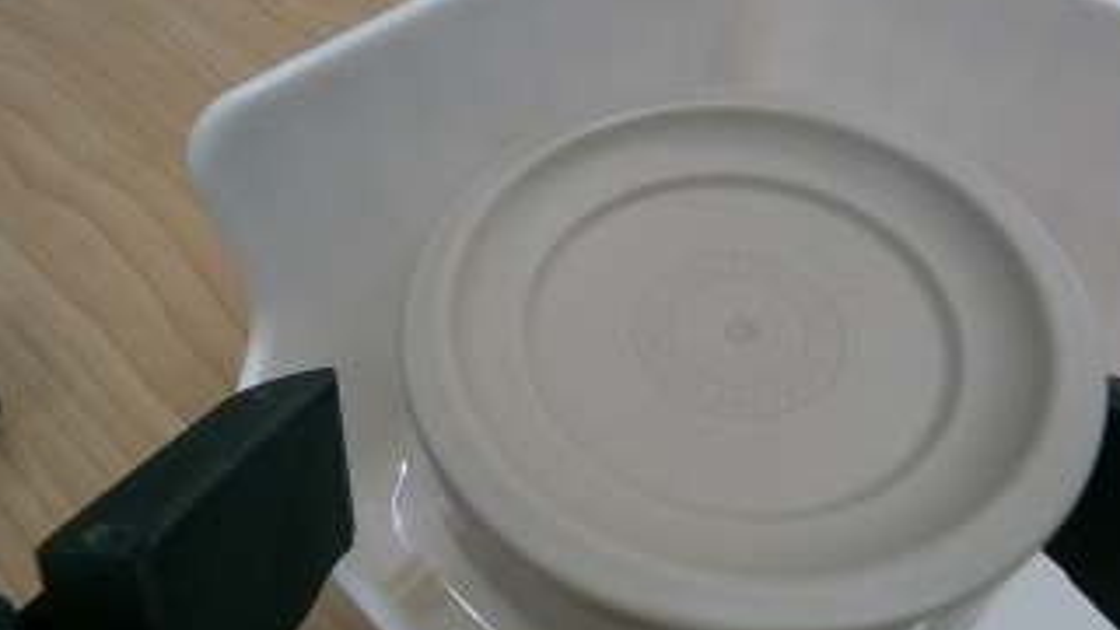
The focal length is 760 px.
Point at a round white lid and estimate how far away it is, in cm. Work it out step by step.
Location: (757, 383)
Endpoints: (407, 369), (1100, 369)
Size in the image = 1100 - 407 = 693 px
True size ≈ 7.5 cm
Distance = focal length · true size / size in the image = 760 · 7.5 / 693 = 8.2 cm
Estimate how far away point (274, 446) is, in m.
0.073
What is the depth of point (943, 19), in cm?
14.5
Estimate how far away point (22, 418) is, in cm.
18.6
